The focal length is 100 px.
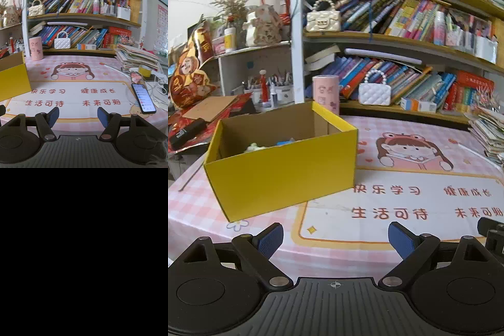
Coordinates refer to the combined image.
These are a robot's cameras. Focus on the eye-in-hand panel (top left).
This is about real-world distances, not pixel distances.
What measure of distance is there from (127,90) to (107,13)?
56.2cm

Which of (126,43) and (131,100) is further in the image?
(126,43)

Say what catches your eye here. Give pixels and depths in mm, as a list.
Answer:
- pink cylinder [36,48]: 567 mm
- white quilted bag [62,43]: 691 mm
- lit phone [143,98]: 340 mm
- box [3,82]: 255 mm
- yellow tape roll [144,70]: 482 mm

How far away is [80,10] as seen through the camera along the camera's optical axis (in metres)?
0.606

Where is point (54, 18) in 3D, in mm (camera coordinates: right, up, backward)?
(-233, 541, -628)

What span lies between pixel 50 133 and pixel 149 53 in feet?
2.660

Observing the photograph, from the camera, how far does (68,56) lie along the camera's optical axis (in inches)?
27.05

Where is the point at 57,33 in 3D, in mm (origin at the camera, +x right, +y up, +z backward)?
(-213, 419, -695)

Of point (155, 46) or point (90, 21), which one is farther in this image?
point (155, 46)

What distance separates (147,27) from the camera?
0.868 m

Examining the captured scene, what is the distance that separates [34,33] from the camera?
2.089ft

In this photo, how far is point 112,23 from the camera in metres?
0.788

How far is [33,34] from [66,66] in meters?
0.441

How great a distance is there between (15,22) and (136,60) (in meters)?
0.966

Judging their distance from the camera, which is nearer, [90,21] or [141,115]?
[141,115]

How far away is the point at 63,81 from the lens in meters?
0.418

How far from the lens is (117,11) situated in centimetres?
54.8

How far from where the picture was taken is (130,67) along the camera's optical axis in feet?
1.913
